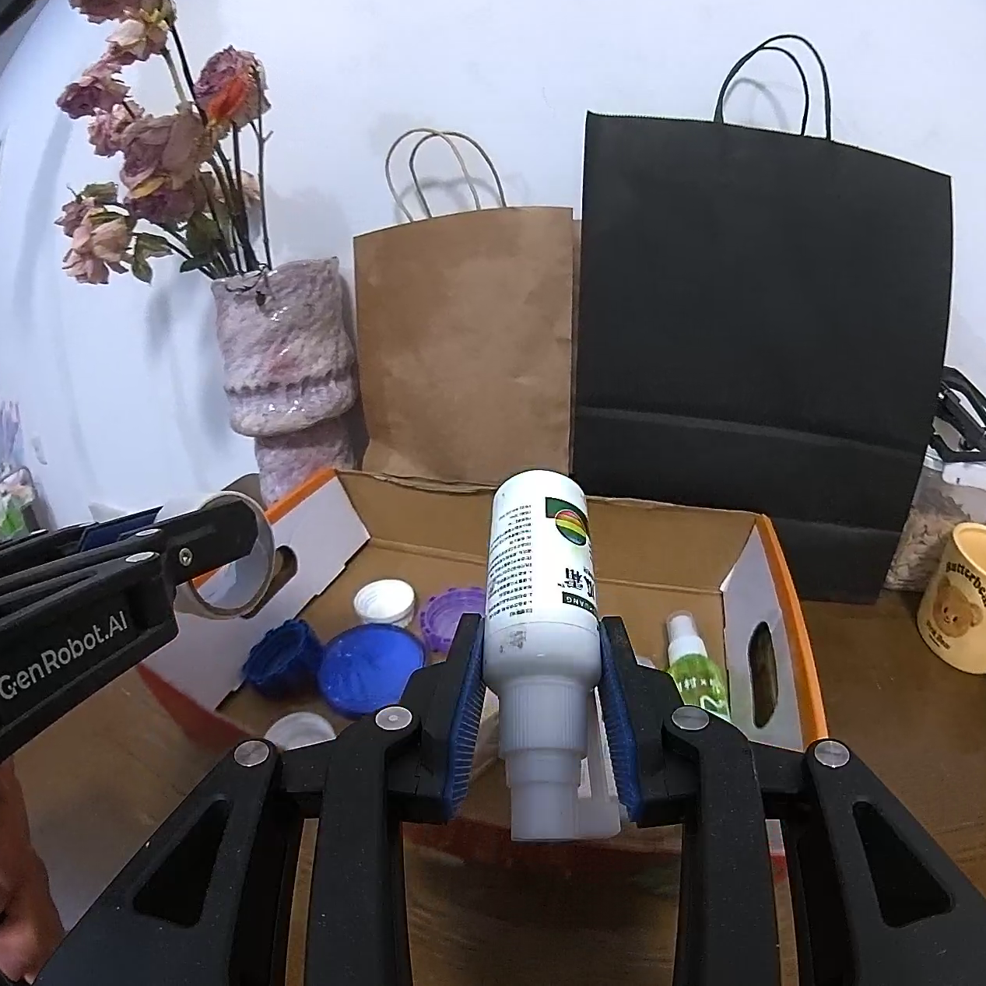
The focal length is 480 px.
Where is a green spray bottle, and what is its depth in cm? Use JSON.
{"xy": [694, 666], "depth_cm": 22.8}
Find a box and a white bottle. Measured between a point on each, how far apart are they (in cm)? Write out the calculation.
Box: at (774, 595), depth ≈ 23.2 cm
White bottle: at (540, 589), depth ≈ 10.6 cm
Difference across the image ≈ 12.9 cm
Depth difference = 23.2 - 10.6 = 12.6 cm
Straight-line distance = sqrt(difference across the image^2 + depth difference^2) = sqrt(12.9^2 + 12.6^2) = 18.0 cm
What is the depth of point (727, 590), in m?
0.310
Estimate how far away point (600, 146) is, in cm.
23.1
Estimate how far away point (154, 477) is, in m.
0.633
